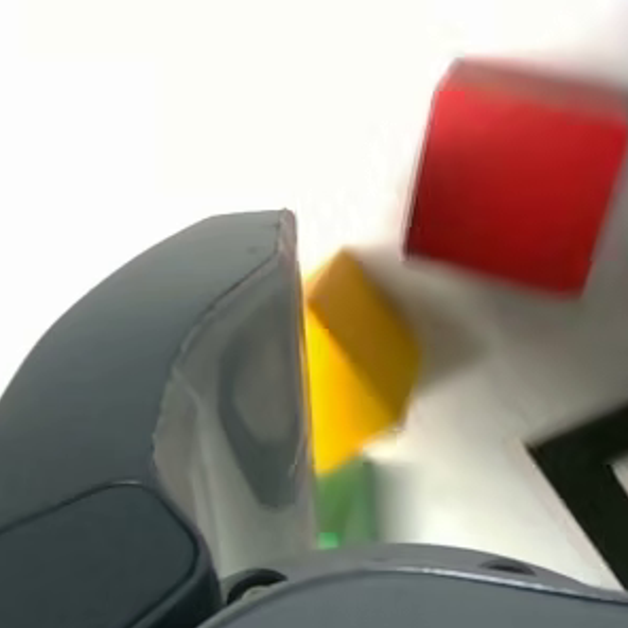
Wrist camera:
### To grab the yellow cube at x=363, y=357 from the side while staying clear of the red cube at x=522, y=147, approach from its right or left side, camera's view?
left

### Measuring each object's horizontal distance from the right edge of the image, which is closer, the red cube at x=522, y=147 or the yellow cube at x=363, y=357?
the red cube

